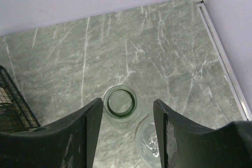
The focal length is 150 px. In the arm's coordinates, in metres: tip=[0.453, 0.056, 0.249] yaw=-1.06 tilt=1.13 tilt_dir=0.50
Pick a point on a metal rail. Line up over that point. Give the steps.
Metal rail: pixel (224, 59)
Going straight down, the gripper lands at: (128, 102)
Gap right in the image ≈ 0.267 m
Gap up in the image ≈ 0.155 m
Image right, in the arm's axes = (cos(yaw), sin(yaw)) = (cos(-1.06), sin(-1.06)) = (0.489, -0.872)
Image up, in the arm's axes = (-sin(yaw), cos(yaw)) = (0.872, 0.489)
Move = gap right * image right + gap up * image up = 0.267 * (0.489, -0.872) + 0.155 * (0.872, 0.489) = (0.266, -0.157) m
New position = tip + move = (0.453, 0.056) + (0.266, -0.157) = (0.719, -0.101) m
Distance to move = sqrt(0.266^2 + (-0.157)^2) = 0.309 m
Lined up before the move (within 0.02 m)? 0.309 >= 0.02, so no
